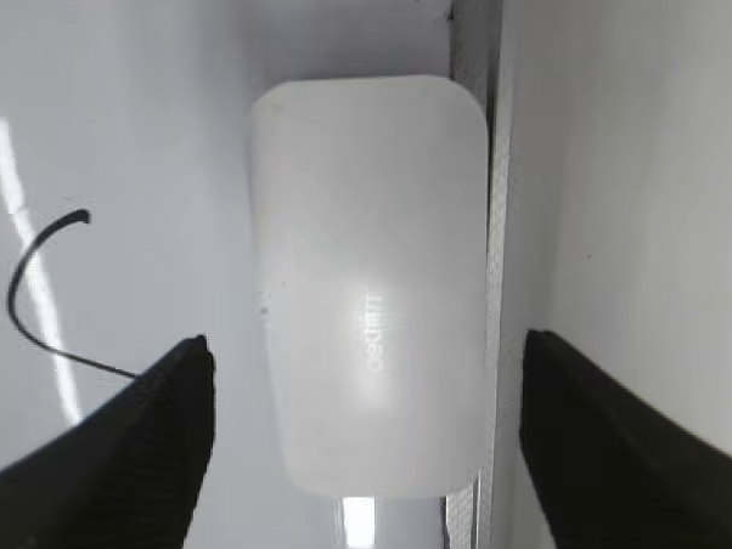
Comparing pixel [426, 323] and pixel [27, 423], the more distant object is pixel [27, 423].
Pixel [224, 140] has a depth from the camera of 19.3 centimetres.
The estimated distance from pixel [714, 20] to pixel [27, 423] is 28.2 centimetres.
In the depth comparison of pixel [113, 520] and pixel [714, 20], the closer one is pixel [113, 520].
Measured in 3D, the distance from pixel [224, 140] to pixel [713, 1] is 15.4 centimetres.
